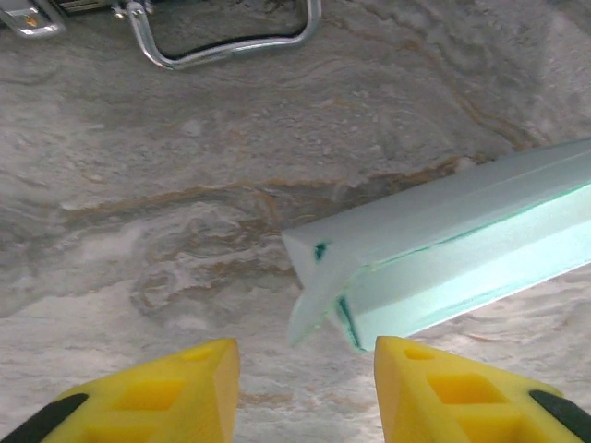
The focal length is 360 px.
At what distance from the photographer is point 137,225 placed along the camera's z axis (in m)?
0.210

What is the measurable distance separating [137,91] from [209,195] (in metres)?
0.073

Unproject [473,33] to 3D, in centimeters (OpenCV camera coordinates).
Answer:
(11.7, -12.8, 24.3)

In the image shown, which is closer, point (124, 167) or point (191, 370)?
point (191, 370)

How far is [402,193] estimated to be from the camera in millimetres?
229

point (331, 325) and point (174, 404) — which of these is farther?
point (331, 325)

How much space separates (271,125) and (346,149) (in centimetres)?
4.9

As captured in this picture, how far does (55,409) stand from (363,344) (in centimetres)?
9.1

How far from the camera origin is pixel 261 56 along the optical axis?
0.222 meters

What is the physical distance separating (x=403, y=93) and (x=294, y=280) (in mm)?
139

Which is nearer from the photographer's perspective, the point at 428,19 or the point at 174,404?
the point at 174,404

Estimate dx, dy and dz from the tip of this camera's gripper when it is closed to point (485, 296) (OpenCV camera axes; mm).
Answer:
(66, -8, 37)

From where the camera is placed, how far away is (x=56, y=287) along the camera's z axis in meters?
0.204

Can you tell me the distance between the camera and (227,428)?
82 mm

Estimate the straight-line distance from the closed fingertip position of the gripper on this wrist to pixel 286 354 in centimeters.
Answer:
13.8

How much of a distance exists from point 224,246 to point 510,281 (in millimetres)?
150

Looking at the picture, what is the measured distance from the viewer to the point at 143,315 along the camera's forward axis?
0.210 metres

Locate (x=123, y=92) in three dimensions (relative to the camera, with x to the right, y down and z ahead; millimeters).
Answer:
(-103, -76, 210)

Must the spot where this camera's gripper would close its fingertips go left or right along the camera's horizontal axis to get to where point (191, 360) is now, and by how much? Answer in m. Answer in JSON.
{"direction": "left", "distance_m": 0.025}

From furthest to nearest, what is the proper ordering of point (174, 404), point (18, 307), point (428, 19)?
1. point (428, 19)
2. point (18, 307)
3. point (174, 404)

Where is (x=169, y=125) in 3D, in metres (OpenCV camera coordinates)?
(-0.077, -0.057, 0.214)

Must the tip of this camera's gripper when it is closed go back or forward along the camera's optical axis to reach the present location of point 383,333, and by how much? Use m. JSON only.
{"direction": "forward", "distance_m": 0.032}

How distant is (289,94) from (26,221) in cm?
16.9

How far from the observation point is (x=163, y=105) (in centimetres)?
21.3

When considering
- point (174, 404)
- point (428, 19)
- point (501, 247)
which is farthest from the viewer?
point (428, 19)

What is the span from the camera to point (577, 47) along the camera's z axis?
254 millimetres

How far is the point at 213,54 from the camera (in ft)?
0.684
